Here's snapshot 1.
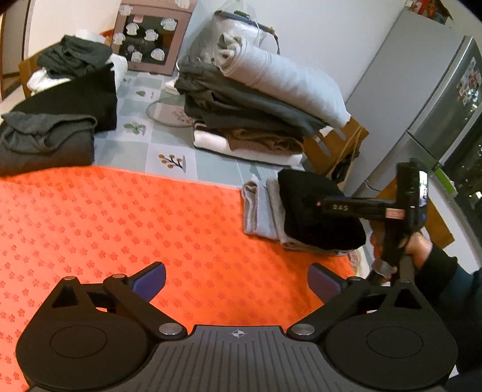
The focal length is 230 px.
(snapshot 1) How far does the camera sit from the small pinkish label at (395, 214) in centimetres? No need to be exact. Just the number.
23
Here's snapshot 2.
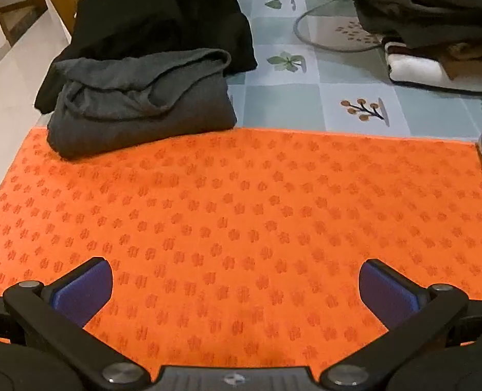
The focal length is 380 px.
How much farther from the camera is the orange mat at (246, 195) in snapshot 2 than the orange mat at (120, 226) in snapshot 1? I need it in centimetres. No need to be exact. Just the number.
8
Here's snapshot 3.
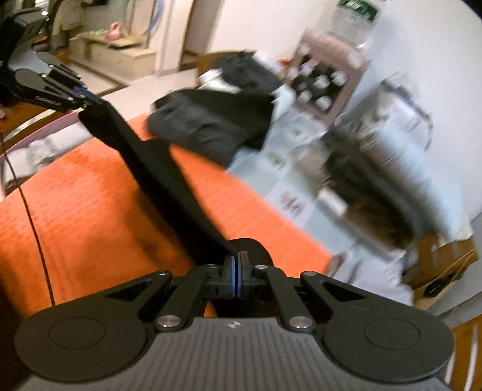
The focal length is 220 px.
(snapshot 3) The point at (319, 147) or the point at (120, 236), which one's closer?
point at (120, 236)
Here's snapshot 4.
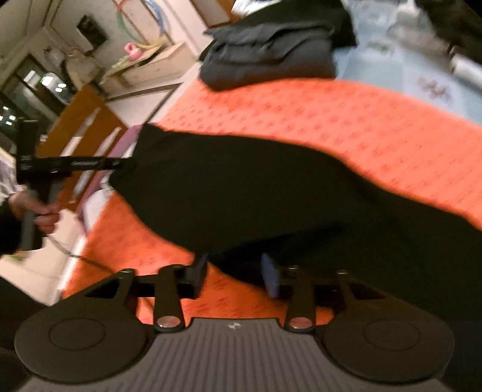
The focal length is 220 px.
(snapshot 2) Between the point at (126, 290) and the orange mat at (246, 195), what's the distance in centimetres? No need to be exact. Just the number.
15
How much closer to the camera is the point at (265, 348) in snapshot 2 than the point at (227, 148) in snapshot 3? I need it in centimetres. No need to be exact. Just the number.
17
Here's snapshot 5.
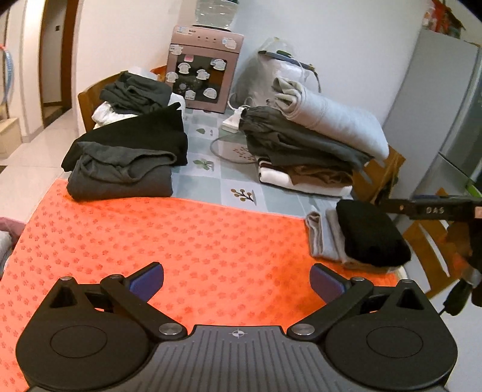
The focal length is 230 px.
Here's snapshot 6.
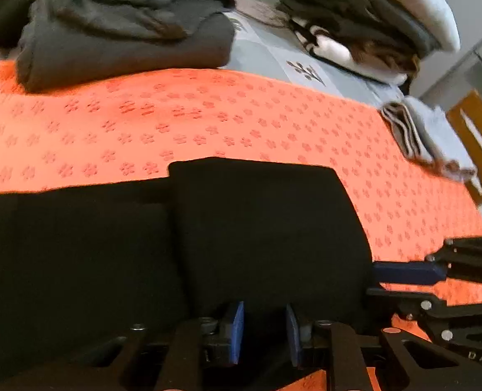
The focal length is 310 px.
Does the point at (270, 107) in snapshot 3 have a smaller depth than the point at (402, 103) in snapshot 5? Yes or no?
Yes.
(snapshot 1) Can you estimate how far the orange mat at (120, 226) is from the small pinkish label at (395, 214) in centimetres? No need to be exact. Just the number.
37
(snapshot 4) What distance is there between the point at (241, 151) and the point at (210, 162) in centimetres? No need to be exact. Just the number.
4
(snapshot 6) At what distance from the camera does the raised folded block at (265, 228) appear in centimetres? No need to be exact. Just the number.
19
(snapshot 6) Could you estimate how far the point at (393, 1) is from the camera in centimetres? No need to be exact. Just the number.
38
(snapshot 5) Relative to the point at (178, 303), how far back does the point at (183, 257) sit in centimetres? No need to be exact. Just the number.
6
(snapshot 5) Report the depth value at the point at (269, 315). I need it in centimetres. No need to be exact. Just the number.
31
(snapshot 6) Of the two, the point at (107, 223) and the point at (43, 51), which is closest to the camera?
point at (107, 223)
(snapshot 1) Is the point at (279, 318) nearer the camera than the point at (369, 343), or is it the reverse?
point at (369, 343)
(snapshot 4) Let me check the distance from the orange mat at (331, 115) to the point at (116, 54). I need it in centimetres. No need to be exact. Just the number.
401
